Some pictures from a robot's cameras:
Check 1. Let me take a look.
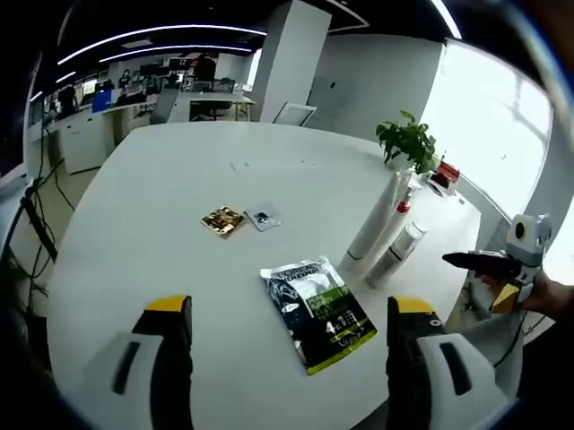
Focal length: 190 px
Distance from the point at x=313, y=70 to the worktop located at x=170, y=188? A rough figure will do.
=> 3.1 m.
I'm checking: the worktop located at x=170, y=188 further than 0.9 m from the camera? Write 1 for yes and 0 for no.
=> 0
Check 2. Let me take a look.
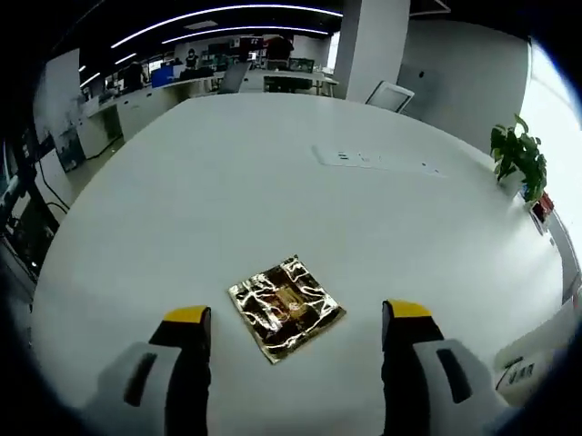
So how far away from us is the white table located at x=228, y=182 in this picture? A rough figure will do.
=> 0.2 m.
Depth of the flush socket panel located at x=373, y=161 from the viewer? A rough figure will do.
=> 0.3 m.
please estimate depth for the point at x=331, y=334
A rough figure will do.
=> 0.1 m.
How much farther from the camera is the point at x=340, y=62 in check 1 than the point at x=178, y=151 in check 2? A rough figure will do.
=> 2.3 m.
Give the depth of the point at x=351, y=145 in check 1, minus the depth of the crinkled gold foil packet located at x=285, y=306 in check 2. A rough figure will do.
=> 1.0 m.
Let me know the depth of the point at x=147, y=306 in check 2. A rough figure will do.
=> 0.1 m.
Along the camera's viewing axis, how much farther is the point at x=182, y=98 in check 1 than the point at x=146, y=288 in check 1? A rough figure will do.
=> 1.6 m.
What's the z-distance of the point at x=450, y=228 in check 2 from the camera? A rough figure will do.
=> 0.2 m.
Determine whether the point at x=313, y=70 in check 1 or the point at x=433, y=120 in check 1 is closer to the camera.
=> The point at x=433, y=120 in check 1.
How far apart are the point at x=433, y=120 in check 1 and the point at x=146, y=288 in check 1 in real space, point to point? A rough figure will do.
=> 2.8 m.
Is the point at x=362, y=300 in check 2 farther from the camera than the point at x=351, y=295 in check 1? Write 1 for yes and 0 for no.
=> 0
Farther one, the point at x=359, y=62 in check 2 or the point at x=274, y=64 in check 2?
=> The point at x=274, y=64 in check 2.
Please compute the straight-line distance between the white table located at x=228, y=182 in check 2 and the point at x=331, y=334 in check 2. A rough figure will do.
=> 0.2 m.
